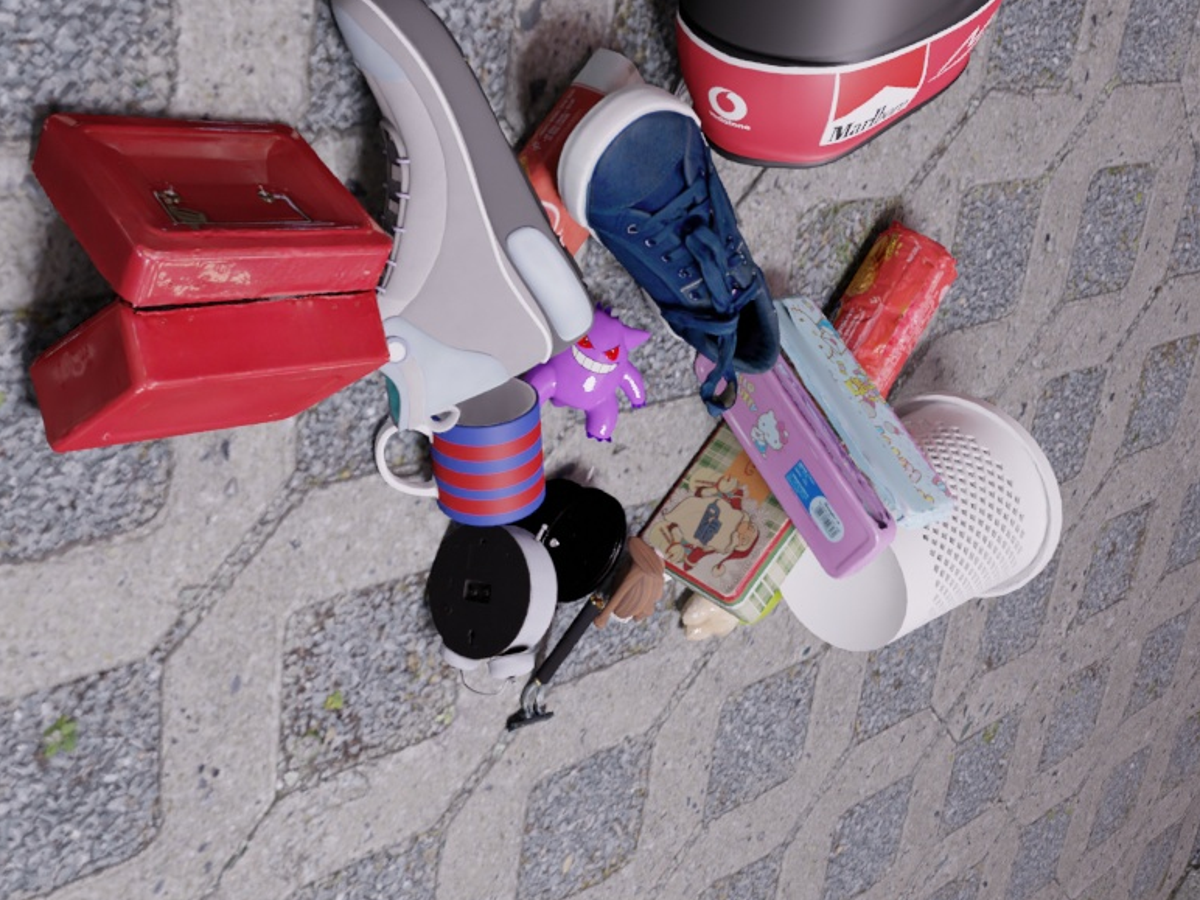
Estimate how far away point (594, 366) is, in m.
0.98
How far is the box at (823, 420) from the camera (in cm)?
110.1
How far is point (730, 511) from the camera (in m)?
1.13
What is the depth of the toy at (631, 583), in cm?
112.4
